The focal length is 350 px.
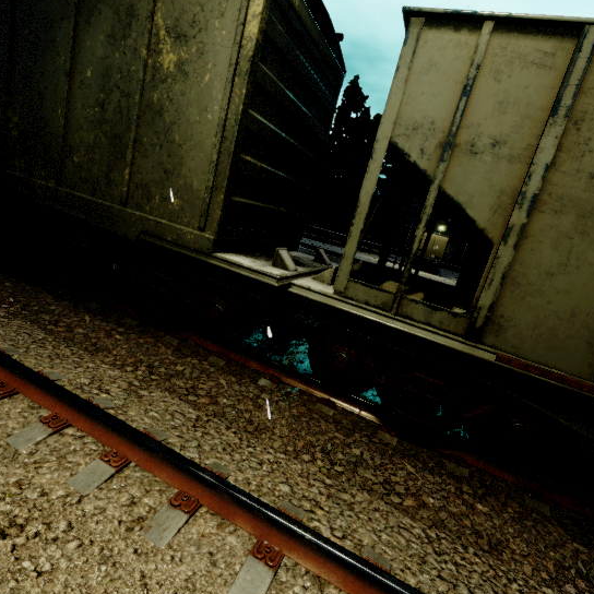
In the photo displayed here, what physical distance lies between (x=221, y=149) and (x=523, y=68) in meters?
3.16

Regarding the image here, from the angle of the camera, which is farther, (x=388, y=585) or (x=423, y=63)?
(x=423, y=63)

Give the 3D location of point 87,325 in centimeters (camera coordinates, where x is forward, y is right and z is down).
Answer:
(498, -294, 41)

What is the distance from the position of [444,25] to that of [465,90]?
0.65 meters

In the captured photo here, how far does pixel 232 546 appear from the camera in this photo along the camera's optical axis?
240 centimetres

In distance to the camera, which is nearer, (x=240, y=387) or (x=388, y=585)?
(x=388, y=585)

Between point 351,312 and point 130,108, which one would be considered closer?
point 351,312

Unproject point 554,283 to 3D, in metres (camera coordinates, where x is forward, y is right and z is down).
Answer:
(3.16, 2.36, -0.12)

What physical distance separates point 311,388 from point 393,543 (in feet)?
6.80

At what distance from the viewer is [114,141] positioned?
189 inches

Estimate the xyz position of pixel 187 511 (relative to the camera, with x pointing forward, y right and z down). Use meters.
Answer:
(2.50, -0.77, 1.51)

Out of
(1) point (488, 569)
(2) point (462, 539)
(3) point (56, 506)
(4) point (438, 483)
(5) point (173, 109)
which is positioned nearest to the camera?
(3) point (56, 506)

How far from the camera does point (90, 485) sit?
2.57m

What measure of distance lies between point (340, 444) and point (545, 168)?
3.32m

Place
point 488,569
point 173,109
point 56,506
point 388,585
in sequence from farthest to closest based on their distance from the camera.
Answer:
1. point 173,109
2. point 488,569
3. point 56,506
4. point 388,585

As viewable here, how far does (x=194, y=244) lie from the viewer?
4.50 metres

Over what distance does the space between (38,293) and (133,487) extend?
4.35 meters

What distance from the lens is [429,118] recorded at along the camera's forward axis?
11.0 ft

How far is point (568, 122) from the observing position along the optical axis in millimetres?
2963

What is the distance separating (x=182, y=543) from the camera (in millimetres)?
2343

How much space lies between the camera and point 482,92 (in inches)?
125

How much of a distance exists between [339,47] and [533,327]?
17.6 ft

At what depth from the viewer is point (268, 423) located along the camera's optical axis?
391 cm
